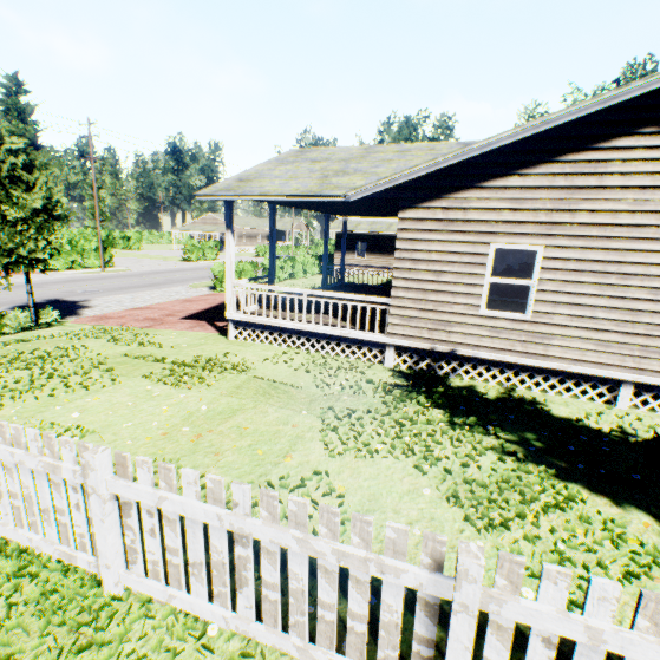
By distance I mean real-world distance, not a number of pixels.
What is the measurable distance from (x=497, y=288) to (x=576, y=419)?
11.4m

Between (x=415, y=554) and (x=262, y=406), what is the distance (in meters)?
3.38

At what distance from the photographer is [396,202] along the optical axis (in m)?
10.2

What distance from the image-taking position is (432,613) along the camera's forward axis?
6.72 feet

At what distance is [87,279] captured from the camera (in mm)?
27465

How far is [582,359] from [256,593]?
8165 millimetres

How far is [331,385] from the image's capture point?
336 inches

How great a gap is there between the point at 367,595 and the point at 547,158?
8.55m

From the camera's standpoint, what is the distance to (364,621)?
221cm

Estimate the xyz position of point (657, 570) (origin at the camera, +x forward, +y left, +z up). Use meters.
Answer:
(3.33, -2.79, -2.06)

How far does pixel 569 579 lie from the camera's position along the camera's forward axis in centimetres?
177

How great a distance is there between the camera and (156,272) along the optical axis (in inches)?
1331

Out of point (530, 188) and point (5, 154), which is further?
point (5, 154)

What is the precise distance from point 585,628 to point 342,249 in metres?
19.2

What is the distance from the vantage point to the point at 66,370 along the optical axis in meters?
7.65

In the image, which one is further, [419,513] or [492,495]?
[492,495]

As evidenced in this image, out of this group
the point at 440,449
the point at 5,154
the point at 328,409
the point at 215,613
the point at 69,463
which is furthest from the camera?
the point at 5,154

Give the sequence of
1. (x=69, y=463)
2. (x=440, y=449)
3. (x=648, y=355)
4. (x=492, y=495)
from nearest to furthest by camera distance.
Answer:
(x=69, y=463) < (x=492, y=495) < (x=440, y=449) < (x=648, y=355)

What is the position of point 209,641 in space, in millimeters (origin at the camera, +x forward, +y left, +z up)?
(2540, 823, -2121)

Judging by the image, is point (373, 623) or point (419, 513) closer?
point (373, 623)

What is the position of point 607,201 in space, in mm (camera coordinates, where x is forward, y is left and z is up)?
(7558, -5392, 2507)

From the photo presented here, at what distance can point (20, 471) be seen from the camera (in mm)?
3023

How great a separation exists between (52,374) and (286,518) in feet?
19.8
